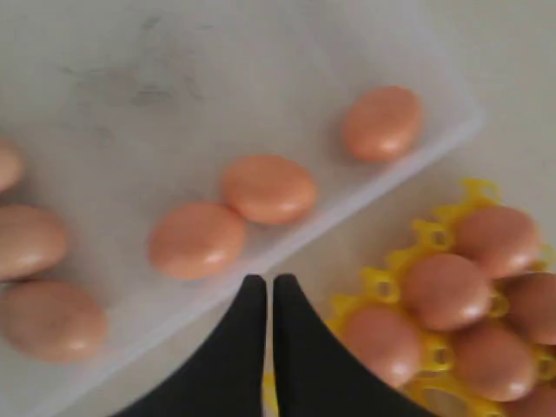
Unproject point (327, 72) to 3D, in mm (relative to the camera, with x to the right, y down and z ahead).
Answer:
(36, -84, 304)

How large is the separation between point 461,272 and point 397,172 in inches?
3.47

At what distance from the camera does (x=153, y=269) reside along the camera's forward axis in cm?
26.8

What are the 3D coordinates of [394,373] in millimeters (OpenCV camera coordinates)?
(64, 99, 232)

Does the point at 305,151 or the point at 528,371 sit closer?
the point at 528,371

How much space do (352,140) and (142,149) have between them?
0.439 ft

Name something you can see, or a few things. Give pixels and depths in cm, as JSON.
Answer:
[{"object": "lone egg", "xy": [382, 122], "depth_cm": 26.6}]

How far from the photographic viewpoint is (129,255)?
0.266 metres

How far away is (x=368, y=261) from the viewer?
297 mm

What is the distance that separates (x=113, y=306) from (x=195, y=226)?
0.075 meters

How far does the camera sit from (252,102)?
29.1 cm

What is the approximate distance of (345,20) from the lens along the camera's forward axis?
12.27 inches

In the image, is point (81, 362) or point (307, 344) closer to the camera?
point (307, 344)

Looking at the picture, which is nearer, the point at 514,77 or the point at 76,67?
the point at 76,67

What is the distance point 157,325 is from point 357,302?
125mm

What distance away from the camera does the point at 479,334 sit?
0.829 ft

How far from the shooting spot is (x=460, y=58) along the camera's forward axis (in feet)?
1.088

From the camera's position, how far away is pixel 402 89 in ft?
0.914
